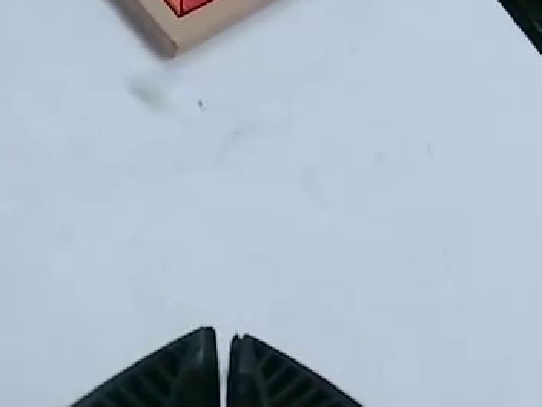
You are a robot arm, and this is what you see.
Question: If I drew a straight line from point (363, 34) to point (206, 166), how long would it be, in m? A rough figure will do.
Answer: About 0.12 meters.

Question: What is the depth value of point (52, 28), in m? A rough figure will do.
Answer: About 0.25 meters.

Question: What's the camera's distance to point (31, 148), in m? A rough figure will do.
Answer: About 0.22 meters.

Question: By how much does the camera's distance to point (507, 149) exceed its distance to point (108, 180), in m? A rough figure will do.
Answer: About 0.11 meters.

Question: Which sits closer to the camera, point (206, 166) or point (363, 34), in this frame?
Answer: Point (206, 166).

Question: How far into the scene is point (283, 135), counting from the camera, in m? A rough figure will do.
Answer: About 0.27 meters.

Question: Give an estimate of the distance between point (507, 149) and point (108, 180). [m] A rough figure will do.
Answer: About 0.20 meters.

